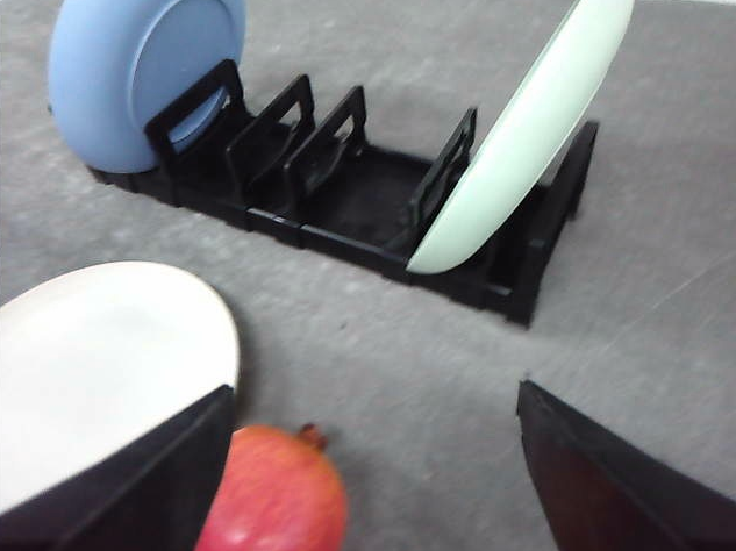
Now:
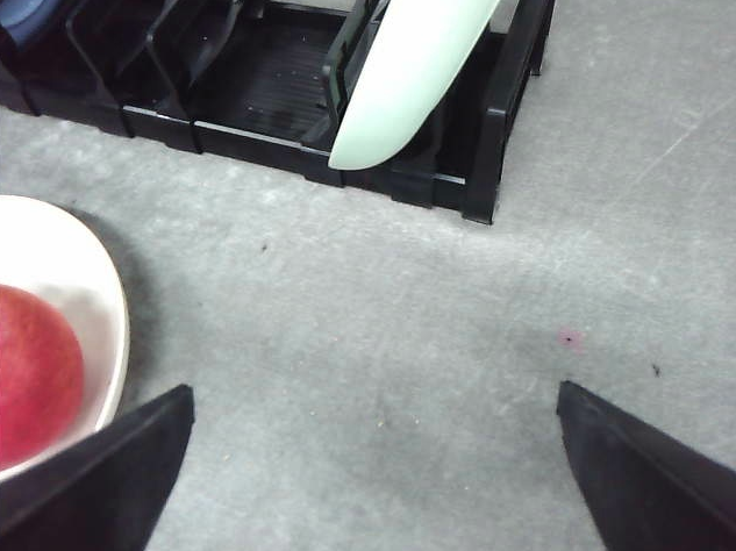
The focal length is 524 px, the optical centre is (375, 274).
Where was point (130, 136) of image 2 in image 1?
[248, 230]
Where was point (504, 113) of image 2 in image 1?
[542, 245]
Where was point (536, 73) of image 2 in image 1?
[572, 218]
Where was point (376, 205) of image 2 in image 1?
[436, 302]
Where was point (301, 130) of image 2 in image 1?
[383, 240]
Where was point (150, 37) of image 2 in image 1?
[288, 165]
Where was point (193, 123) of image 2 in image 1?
[301, 227]
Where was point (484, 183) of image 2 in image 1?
[524, 296]
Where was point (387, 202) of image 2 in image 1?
[446, 301]
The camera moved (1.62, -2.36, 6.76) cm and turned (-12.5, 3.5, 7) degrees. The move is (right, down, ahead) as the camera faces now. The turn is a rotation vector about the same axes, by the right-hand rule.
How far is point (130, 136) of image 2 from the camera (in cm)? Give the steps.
Same point in image 1: (248, 230)
Lens distortion: small
Corrected for the turn = (248, 230) rotated by (12.5, -3.5, -7) degrees = (196, 128)
Parallax in x = 196 - 130 = 66 px
Pixels from centre = 196 - 375 = -179 px
Depth = (focal length * move right - pixels from centre * move ahead) / parallax = (524 * 1.62 - (-179) * 6.76) / 66 = (848.88 - (-1210.04)) / 66 = 2058.92 / 66 = 31.2 cm
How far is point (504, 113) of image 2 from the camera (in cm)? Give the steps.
Same point in image 1: (542, 245)
Lens distortion: small
Corrected for the turn = (542, 245) rotated by (12.5, -3.5, -7) degrees = (501, 110)
Parallax in x = 501 - 504 = -3 px, too small to triangulate
Depth ≈ 20.3 cm
